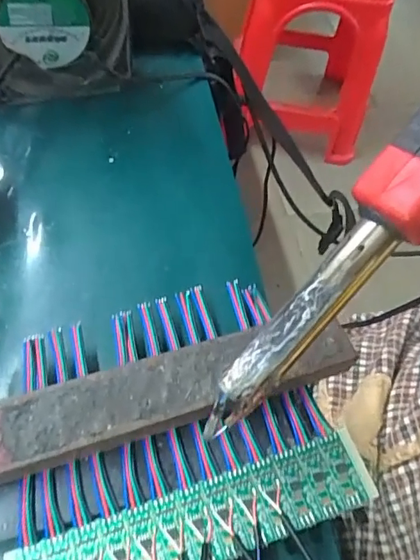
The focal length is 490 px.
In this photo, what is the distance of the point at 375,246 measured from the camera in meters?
0.184

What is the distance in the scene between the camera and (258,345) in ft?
0.625

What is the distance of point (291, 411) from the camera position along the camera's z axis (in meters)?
0.248

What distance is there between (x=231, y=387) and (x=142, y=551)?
0.279ft

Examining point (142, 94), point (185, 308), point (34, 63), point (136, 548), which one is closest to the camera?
point (136, 548)

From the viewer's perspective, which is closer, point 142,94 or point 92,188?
point 92,188

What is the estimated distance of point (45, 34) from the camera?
32.7 cm

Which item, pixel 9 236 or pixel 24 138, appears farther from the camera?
pixel 24 138

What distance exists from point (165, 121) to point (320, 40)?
4.232 ft

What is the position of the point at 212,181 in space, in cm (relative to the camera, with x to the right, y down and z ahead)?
(0.1, -7.2, 35.9)

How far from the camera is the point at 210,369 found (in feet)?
0.772

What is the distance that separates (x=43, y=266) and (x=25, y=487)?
13.1 cm

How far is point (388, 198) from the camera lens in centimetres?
17.4

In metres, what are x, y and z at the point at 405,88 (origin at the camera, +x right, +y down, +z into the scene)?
(0.595, -0.588, 1.548)

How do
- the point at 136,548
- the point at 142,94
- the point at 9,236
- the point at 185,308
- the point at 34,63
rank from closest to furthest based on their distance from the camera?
the point at 136,548
the point at 185,308
the point at 9,236
the point at 34,63
the point at 142,94

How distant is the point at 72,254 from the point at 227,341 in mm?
120

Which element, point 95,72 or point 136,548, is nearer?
point 136,548

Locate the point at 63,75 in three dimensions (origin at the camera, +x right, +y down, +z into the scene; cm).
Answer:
(-10.8, -15.0, 35.4)

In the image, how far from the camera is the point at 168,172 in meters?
0.350

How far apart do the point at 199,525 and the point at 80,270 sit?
159mm

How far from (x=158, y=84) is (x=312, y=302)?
268mm

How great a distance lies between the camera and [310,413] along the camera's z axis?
0.813 ft

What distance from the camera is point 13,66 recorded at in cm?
34.3
